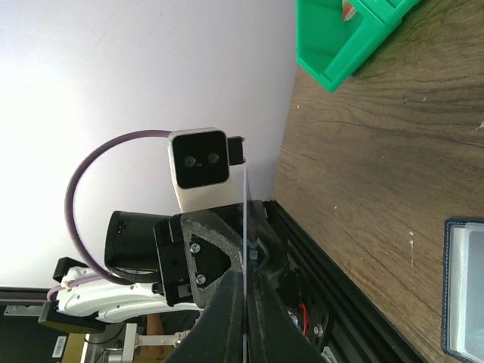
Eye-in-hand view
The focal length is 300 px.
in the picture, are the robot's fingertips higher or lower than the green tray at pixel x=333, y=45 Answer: The robot's fingertips are lower in the picture.
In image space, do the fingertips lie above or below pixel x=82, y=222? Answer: The fingertips appear below pixel x=82, y=222 in the picture.
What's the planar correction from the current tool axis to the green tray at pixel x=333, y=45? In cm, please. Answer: You'd move 12.7 centimetres to the right and 7.0 centimetres up.
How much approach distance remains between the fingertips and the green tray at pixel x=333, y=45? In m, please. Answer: Roughly 0.395 metres.
